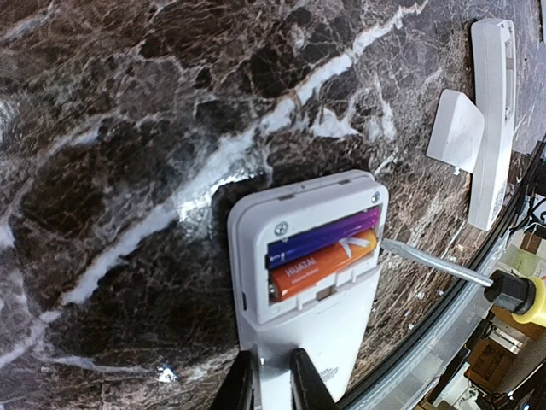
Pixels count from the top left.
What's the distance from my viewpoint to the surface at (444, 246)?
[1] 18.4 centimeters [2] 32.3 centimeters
[1]
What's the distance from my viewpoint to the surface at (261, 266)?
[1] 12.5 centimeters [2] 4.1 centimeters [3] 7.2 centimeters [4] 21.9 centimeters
[3]
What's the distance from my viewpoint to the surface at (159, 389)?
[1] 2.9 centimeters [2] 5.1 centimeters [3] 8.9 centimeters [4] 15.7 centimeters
[3]
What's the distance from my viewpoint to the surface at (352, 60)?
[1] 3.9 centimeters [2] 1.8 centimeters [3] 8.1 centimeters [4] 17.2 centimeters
[3]
